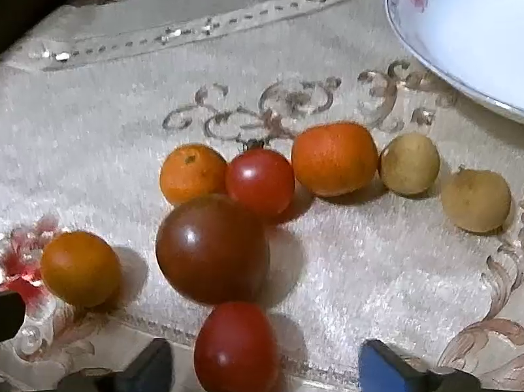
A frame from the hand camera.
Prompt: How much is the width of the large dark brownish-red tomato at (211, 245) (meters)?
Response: 0.039 meters wide.

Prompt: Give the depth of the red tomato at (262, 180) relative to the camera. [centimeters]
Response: About 18.6 centimeters from the camera.

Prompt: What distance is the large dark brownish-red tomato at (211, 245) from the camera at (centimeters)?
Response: Approximately 15.8 centimeters.

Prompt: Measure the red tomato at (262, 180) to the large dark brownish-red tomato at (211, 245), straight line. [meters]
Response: That's roughly 0.040 meters.

